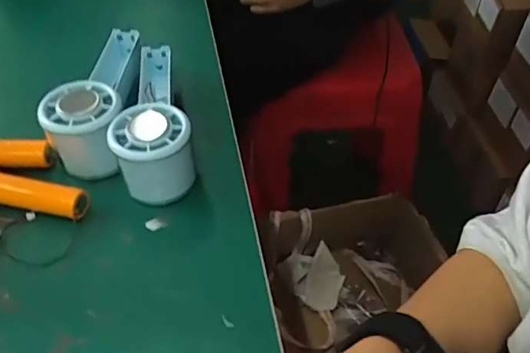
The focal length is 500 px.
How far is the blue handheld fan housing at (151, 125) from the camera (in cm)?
41.9
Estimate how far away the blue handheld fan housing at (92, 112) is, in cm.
43.1
